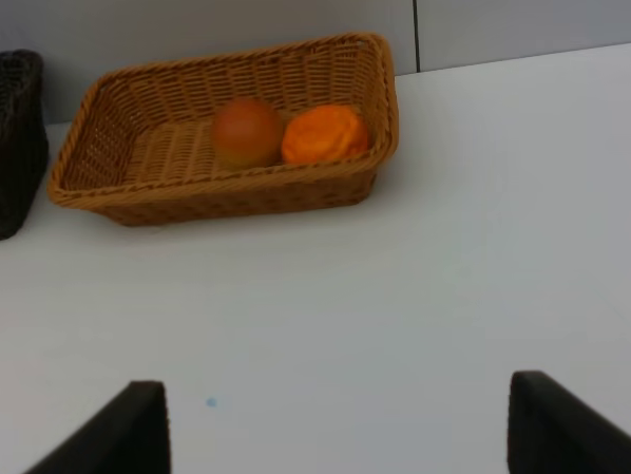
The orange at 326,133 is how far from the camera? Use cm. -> 52 centimeters from the camera.
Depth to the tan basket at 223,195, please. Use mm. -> The camera is 513 millimeters from the tan basket at 223,195.
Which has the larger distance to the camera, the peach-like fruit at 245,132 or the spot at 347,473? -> The more distant is the peach-like fruit at 245,132.
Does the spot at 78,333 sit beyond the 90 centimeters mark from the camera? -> no
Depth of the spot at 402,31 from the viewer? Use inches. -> That's 25 inches.
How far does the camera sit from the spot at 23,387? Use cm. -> Close to 47 centimeters.
